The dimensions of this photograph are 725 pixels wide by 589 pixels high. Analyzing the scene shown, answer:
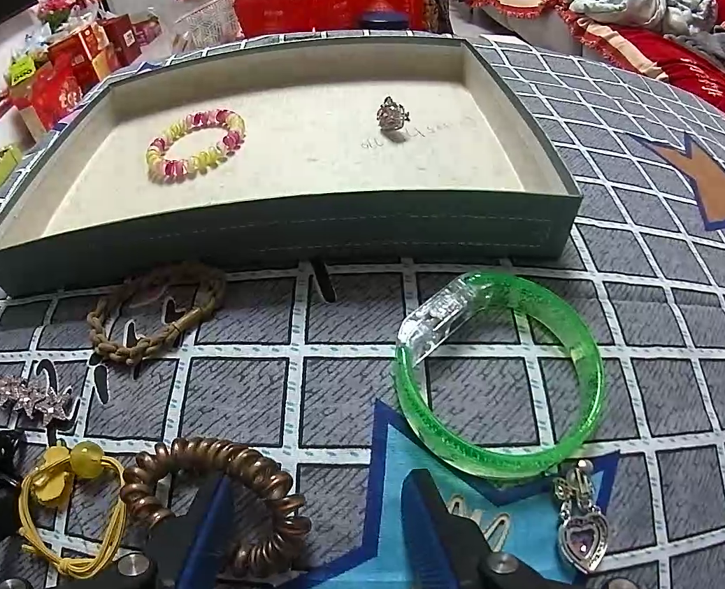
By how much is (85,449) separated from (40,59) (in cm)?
273.3

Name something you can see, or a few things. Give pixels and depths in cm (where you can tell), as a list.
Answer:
- braided bracelet [156, 313]
- green tray [271, 240]: 16.8 cm
- pink-yellow bead bracelet [196, 145]
- small ring [391, 115]

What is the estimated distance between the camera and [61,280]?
17.5 cm

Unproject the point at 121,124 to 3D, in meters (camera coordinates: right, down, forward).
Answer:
(-0.192, -0.152, 0.298)

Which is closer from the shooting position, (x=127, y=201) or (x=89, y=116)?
(x=127, y=201)

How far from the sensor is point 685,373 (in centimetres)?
14.4

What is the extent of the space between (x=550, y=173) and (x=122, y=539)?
0.226 m

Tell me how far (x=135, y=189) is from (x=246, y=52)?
0.483 ft

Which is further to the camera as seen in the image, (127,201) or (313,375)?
(127,201)

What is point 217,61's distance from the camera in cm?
28.9

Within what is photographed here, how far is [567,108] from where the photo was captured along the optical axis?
11.35 inches

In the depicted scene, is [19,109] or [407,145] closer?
[407,145]

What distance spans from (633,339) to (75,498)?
22.6cm

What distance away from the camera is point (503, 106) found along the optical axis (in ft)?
0.764

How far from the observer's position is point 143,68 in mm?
403

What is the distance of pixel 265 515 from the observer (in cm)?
11.5

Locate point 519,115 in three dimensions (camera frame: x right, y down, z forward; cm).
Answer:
(8.7, -10.1, 21.2)

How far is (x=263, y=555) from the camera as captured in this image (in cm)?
9.9
